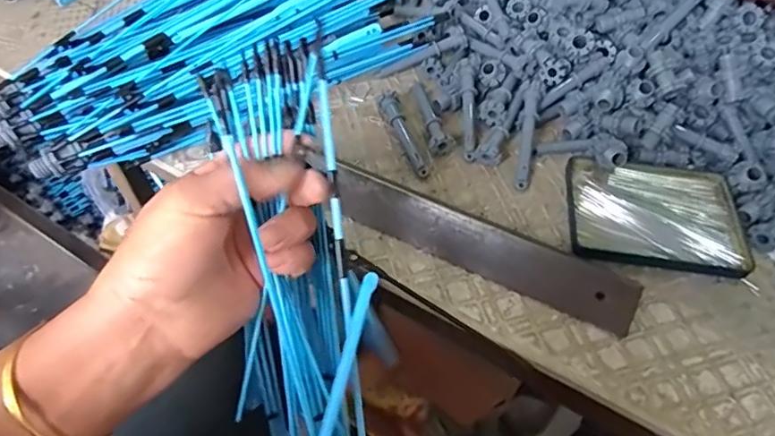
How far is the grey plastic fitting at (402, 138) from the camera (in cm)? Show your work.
Edges: (383, 93), (425, 178)
Real size ≈ 8.2 cm
Apparent size = √((425 − 383)² + (178 − 93)²) = 95 px
Focal length ≈ 520 px
Depth = focal length × real size ÷ apparent size = 520 × 8.2 ÷ 95 = 44.9 cm
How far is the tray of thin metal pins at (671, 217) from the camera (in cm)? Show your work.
Edges: (567, 208), (744, 231)
Real size ≈ 13.8 cm
Apparent size = √((744 − 567)² + (231 − 208)²) = 178 px
Depth = focal length × real size ÷ apparent size = 520 × 13.8 ÷ 178 = 40.3 cm
